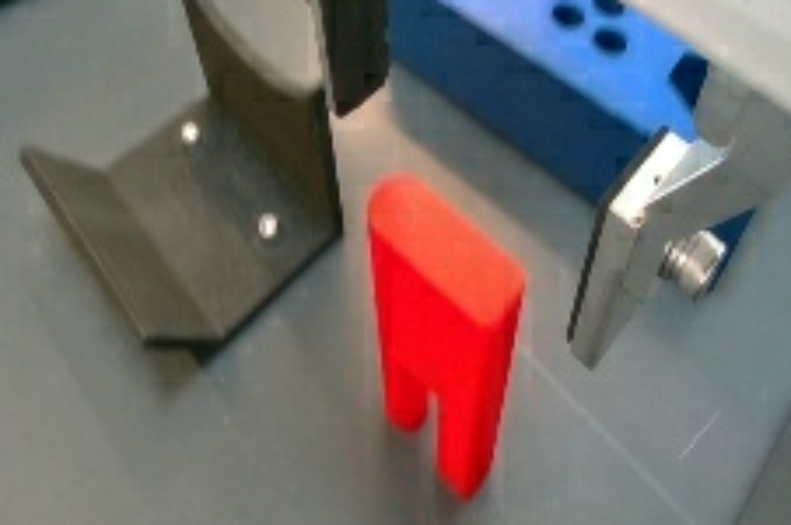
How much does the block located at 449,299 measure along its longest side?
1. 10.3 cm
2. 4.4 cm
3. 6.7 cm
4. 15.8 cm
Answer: 1. 10.3 cm
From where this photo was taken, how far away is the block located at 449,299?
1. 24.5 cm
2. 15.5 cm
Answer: 2. 15.5 cm
